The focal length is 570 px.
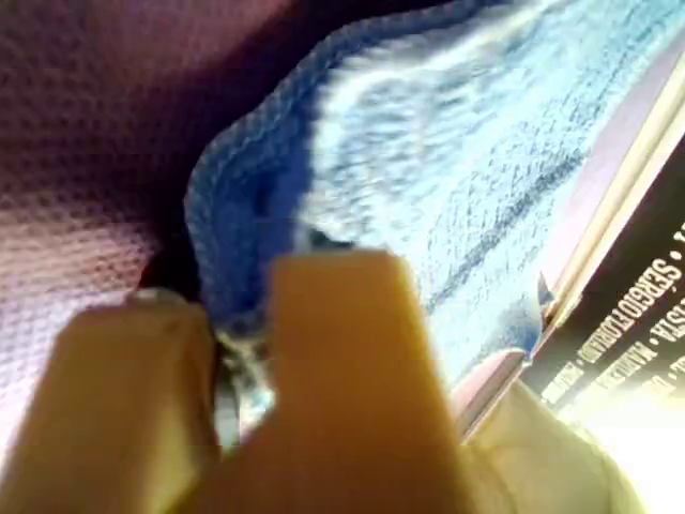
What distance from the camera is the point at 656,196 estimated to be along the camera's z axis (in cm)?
48.6

